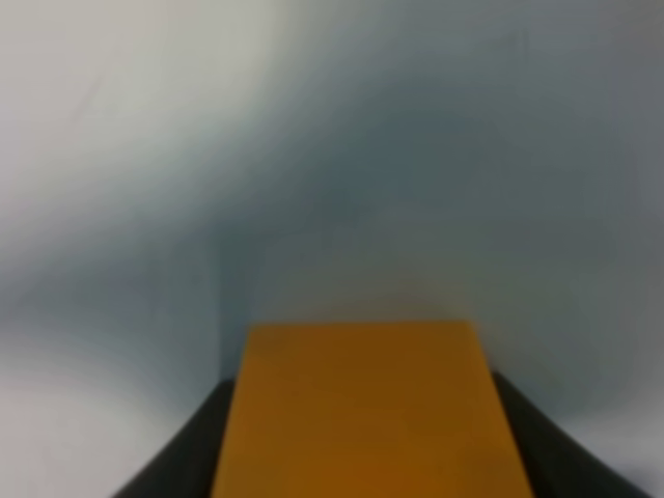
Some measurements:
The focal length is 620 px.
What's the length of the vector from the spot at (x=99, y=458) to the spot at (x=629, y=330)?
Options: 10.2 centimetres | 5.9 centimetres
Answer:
10.2 centimetres
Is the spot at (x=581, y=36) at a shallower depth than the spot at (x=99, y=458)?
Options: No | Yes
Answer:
Yes
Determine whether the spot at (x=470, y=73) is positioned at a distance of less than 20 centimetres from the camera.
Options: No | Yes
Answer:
Yes
